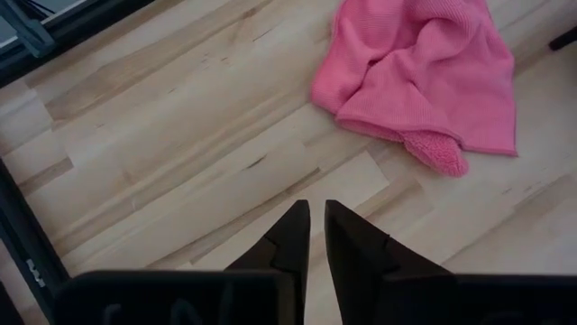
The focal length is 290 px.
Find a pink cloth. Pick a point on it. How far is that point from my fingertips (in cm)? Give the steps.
Where the fingertips would meet: pixel (317, 216), depth ≈ 11.0 cm
Pink cloth: pixel (413, 82), depth ≈ 27.3 cm
Forward = object depth − fingertip depth = 27.3 − 11.0 = 16.3 cm
Right of the fingertips ≈ 10.5 cm
Down from the fingertips ≈ -9.7 cm
Distance = √(forward² + right² + down²) = √(16.3² + 10.5² + (-9.7)²) = 21.7 cm
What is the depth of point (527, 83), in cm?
30.5
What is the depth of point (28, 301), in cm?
26.9
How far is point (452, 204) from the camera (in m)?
0.291
